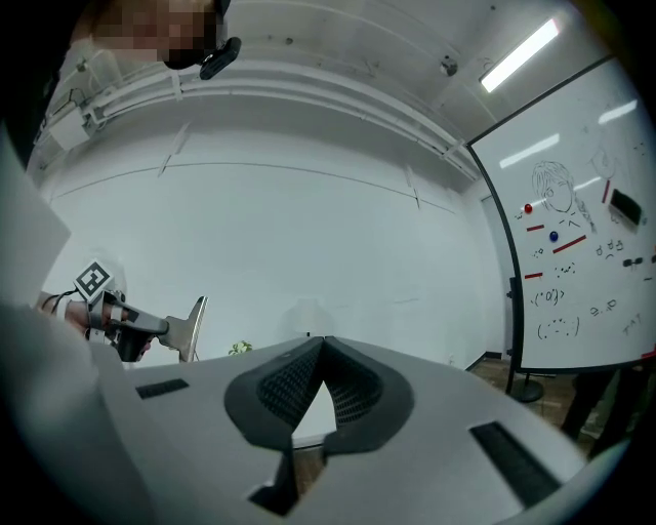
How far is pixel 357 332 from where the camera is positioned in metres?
1.031

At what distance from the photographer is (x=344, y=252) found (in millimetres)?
1157

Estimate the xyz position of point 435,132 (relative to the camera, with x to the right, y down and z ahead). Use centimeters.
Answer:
(124.4, -148.3, 127.1)

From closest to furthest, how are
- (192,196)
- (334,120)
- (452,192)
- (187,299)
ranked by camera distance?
(187,299)
(192,196)
(334,120)
(452,192)

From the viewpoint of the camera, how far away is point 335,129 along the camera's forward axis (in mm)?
1540

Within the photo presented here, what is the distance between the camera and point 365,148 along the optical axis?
159.6 cm

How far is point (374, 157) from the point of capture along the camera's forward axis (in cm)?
159.6

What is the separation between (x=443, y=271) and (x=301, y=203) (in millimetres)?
1617

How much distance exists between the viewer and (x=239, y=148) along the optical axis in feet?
3.600

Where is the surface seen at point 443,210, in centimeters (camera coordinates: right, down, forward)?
(158.6, -68.4, 178.6)

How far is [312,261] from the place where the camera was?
1.061 metres

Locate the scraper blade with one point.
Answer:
(194, 326)

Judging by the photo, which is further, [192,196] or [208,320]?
[192,196]

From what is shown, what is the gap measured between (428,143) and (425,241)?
1.230 m

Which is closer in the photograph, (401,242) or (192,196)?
(192,196)

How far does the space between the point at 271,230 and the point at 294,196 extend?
340 mm

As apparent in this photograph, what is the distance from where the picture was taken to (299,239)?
107.3cm

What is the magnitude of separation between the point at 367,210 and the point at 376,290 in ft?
2.303
